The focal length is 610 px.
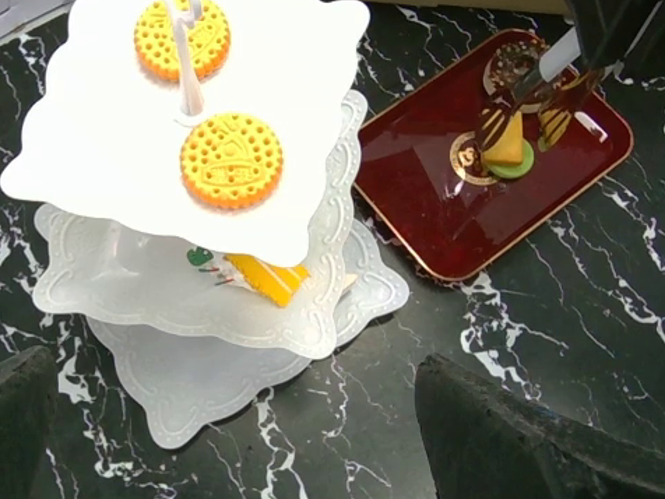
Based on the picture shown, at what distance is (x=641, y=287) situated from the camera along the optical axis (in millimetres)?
573

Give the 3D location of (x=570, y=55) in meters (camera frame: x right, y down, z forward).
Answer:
(0.154, -0.127, 0.431)

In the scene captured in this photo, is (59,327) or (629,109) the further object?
(629,109)

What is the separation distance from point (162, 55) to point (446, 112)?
36.6 centimetres

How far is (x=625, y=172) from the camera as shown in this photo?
609mm

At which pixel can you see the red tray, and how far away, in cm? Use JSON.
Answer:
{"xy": [417, 211], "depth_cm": 56.8}

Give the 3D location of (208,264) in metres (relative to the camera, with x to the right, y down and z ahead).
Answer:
(-0.077, 0.010, 0.371)

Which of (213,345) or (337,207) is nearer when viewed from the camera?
(337,207)

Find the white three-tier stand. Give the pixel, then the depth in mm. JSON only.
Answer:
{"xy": [95, 140], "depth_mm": 277}

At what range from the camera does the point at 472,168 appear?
589 millimetres

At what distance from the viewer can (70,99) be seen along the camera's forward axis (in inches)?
11.11

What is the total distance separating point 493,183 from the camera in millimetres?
586

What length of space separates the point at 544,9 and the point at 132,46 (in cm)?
47.8

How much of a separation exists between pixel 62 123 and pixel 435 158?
0.382m

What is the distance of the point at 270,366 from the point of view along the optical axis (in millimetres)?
497

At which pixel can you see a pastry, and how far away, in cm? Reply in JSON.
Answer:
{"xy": [505, 155], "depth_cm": 57.1}

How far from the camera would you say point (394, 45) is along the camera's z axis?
63.0 centimetres

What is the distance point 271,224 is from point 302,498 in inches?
11.60

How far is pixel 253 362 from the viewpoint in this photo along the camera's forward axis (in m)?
0.498

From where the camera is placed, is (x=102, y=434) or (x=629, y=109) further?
(x=629, y=109)
